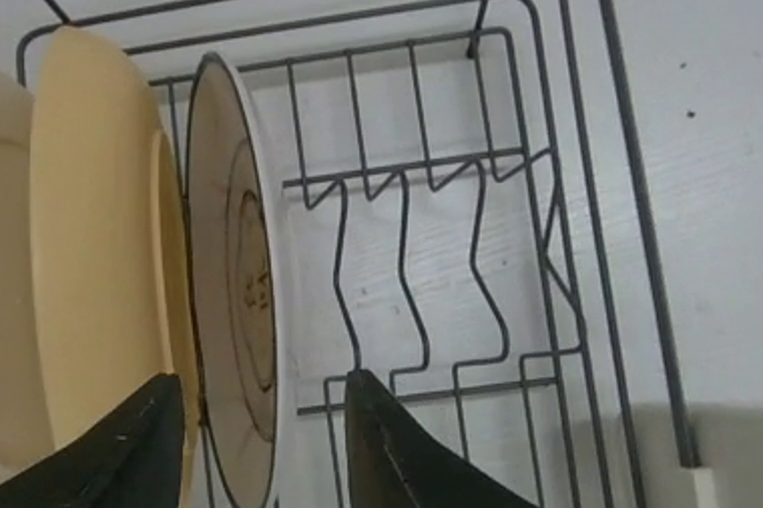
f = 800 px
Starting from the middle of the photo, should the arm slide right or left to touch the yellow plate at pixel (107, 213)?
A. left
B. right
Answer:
A. left
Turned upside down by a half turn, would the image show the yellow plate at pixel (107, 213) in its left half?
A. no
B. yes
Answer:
A. no
